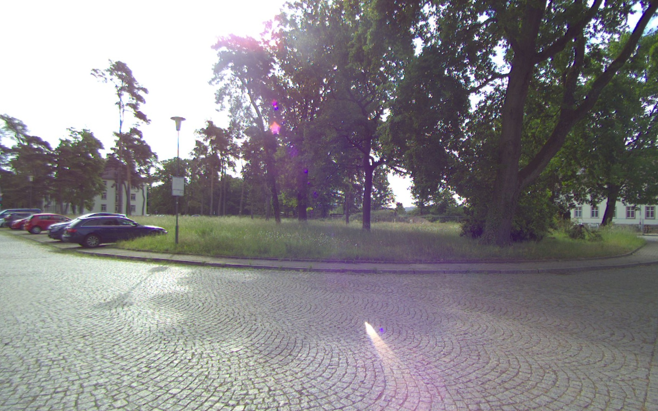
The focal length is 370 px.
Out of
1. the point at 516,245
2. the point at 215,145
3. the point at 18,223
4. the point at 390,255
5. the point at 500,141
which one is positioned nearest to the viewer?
the point at 390,255

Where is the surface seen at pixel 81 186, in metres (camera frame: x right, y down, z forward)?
(-51.67, -3.84, 75.62)

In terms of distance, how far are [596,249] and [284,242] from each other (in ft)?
44.8

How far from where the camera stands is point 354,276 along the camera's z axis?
957 centimetres

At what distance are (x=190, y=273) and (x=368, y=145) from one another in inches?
850

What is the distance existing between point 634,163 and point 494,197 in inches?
860

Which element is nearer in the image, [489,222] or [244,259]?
[244,259]

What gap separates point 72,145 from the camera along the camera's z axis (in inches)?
2882

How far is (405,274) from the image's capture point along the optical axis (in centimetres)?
1014

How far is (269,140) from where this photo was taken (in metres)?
36.9

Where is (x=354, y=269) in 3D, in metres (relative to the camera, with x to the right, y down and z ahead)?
(0.77, 1.85, 10.98)

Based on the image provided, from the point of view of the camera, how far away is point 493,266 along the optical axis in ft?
38.6

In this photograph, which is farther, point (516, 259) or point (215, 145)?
point (215, 145)

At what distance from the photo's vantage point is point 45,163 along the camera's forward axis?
60.4 meters

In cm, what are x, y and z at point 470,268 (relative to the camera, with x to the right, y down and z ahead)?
(436, 188, 1131)

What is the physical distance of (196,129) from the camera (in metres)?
73.2

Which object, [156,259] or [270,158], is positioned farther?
[270,158]

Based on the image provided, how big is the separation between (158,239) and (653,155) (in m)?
42.6

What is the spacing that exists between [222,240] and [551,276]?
1130 cm

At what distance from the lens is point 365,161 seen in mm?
28584

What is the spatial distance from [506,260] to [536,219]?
8.18 m

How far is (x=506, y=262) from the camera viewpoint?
12474 millimetres

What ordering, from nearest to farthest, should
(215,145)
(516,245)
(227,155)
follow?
(516,245) < (215,145) < (227,155)
